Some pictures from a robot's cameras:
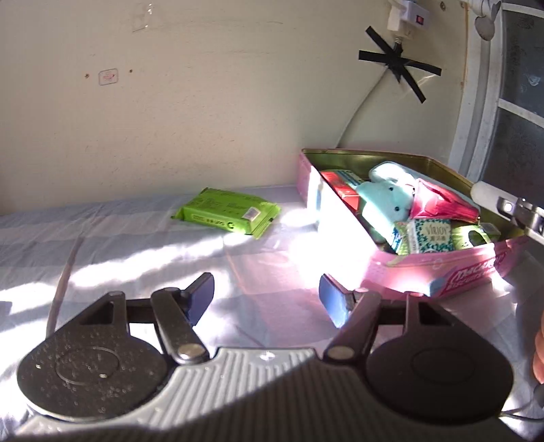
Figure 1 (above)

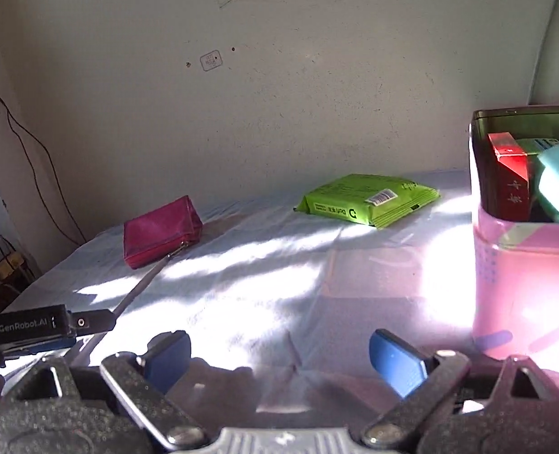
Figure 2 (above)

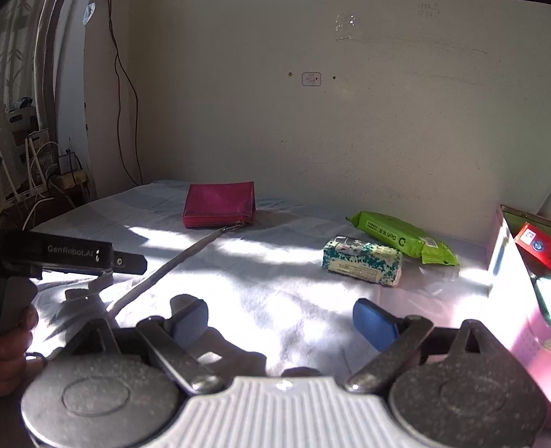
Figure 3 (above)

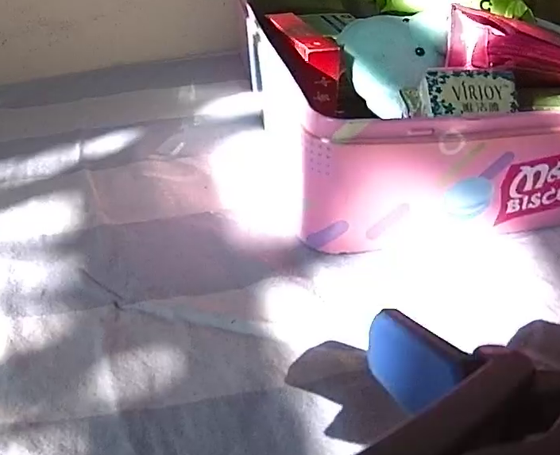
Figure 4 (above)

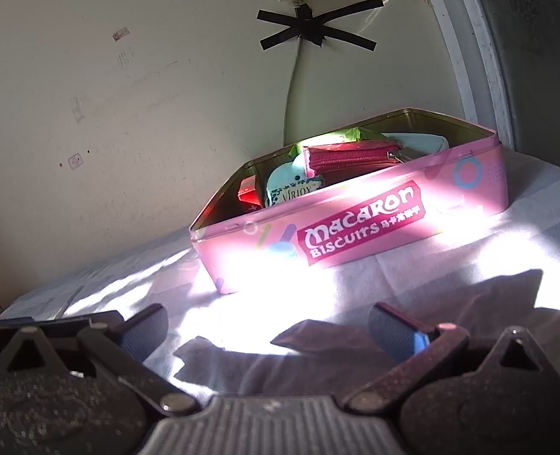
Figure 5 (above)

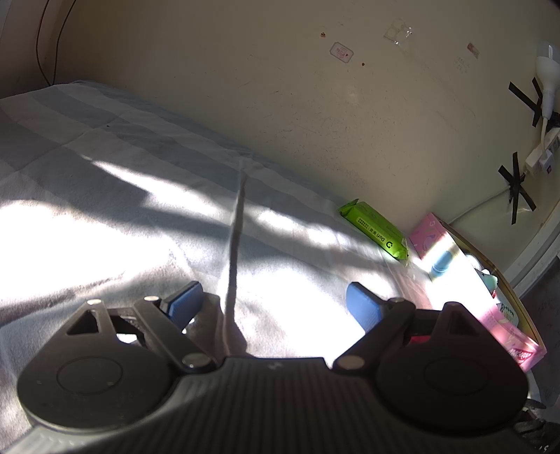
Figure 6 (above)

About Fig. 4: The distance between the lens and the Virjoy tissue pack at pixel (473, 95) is 0.307 m.
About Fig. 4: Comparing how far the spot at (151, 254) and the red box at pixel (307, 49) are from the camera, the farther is the red box at pixel (307, 49).
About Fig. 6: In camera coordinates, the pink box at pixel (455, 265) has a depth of 0.324 m.
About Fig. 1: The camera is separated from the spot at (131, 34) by 0.265 m.
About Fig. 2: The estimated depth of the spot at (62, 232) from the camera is 0.727 m.
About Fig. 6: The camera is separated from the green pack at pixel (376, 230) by 0.354 m.
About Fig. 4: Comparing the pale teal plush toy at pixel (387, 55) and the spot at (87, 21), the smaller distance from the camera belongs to the pale teal plush toy at pixel (387, 55).
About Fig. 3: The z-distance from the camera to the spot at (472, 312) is 0.184 m.
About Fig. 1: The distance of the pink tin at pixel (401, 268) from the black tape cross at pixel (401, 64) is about 0.421 m.
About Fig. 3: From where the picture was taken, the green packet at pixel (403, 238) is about 0.260 m away.
